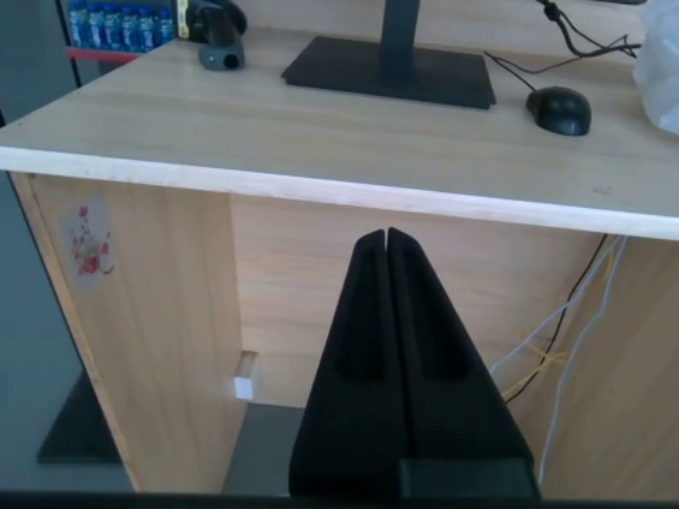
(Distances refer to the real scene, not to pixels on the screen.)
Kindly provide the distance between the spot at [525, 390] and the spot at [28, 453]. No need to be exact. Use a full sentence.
The actual distance between the spot at [525, 390] and the spot at [28, 453] is close to 1.21 m.
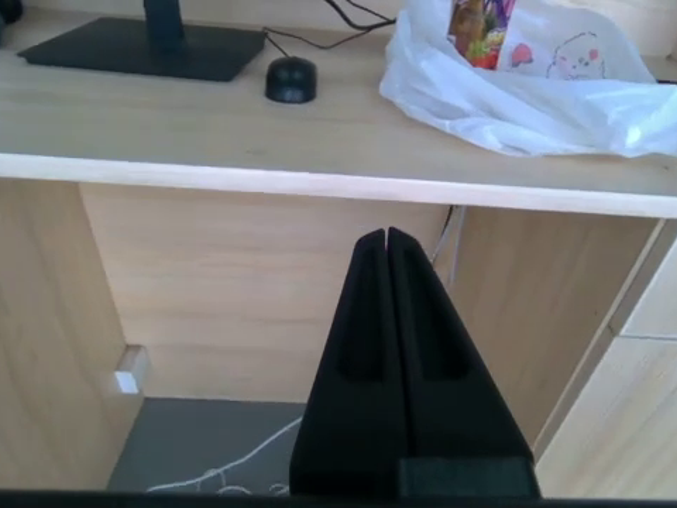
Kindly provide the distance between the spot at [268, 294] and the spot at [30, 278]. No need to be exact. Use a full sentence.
The actual distance between the spot at [268, 294] and the spot at [30, 278] is close to 0.42 m.
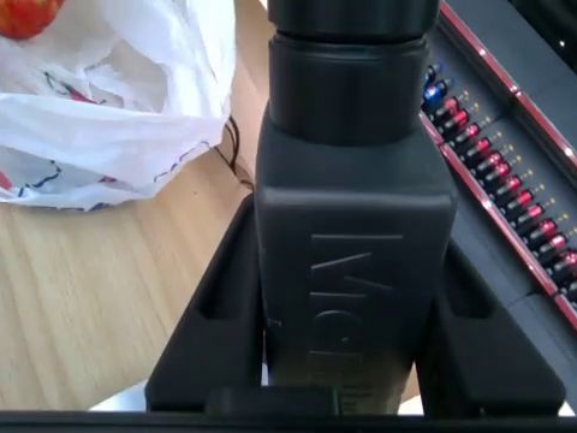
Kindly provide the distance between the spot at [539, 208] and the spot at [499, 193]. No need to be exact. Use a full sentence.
The actual distance between the spot at [539, 208] and the spot at [499, 193] is close to 0.16 m.
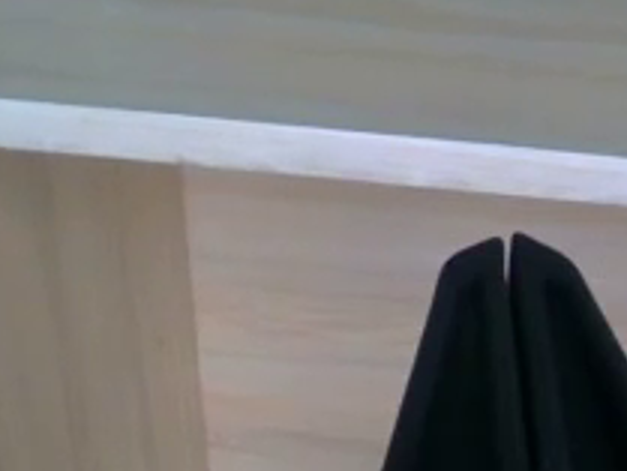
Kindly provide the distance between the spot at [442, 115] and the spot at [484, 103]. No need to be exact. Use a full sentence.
The actual distance between the spot at [442, 115] and the spot at [484, 103] is close to 0.02 m.
